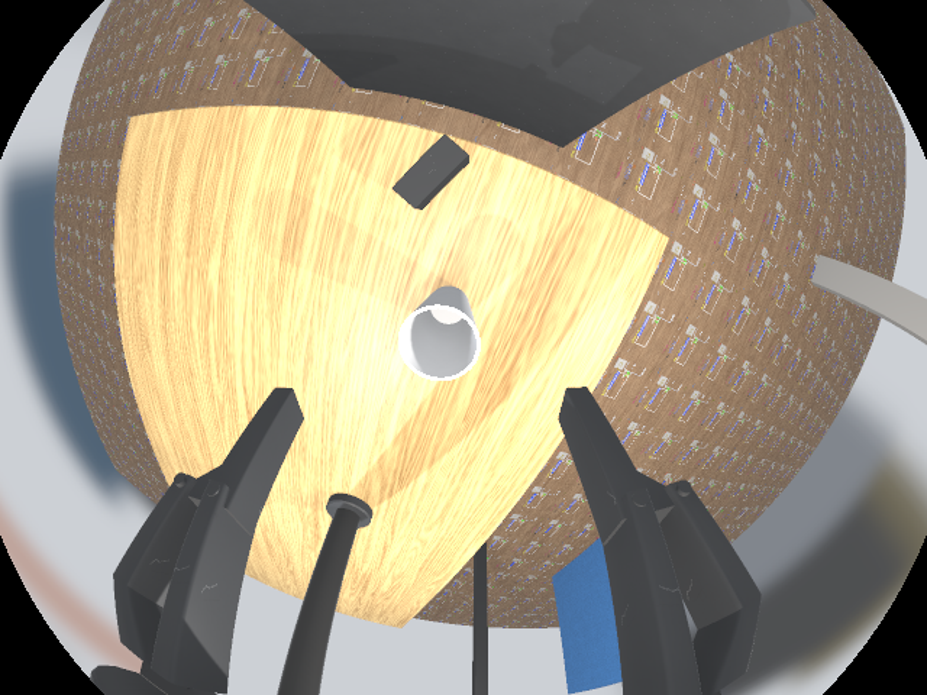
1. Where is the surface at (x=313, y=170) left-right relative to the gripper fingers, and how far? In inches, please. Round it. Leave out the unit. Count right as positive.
-6
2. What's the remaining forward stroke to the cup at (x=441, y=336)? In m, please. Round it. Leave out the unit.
0.20
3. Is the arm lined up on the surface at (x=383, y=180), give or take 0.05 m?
Nope.
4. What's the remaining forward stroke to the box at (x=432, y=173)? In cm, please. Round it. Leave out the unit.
21
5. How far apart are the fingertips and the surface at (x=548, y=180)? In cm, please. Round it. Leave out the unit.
28
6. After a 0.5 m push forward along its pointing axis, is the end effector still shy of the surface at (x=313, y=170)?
Nope.
